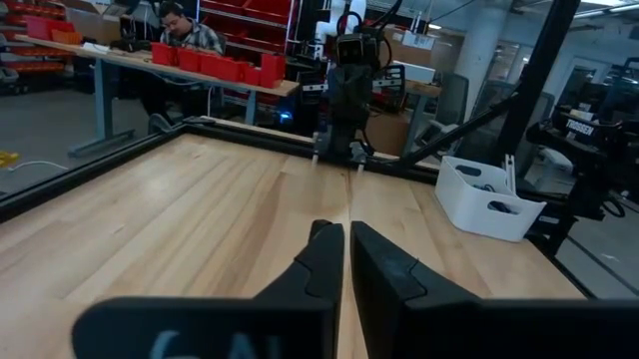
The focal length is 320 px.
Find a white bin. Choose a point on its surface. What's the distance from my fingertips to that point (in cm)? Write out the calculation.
Where the fingertips would meet: pixel (351, 239), depth ≈ 11.0 cm
White bin: pixel (466, 200), depth ≈ 55.1 cm
Ahead = object depth − fingertip depth = 55.1 − 11.0 = 44.1 cm
Right of the fingertips ≈ 23.8 cm
Down from the fingertips ≈ 1.2 cm
Straight-line distance = √(ahead² + right² + down²) = √(44.1² + 23.8² + 1.2²) = 50.1 cm
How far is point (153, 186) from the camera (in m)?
0.495
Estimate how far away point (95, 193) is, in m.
0.444
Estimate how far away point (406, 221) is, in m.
0.558
